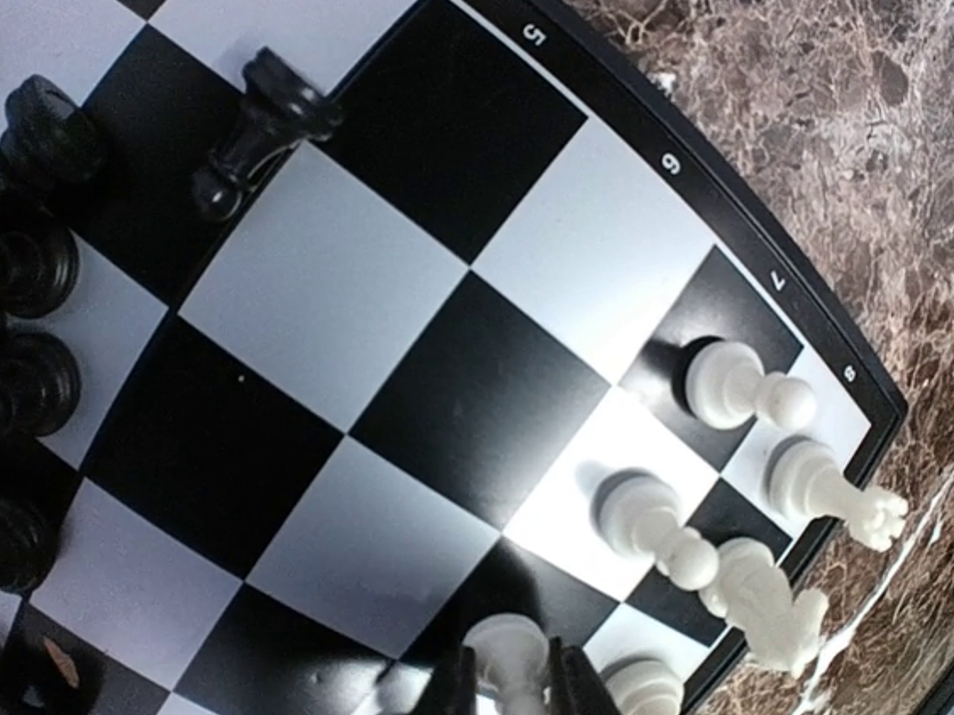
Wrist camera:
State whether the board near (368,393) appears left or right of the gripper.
left
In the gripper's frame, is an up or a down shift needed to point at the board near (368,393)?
up
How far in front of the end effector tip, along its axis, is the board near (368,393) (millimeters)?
around 14 mm
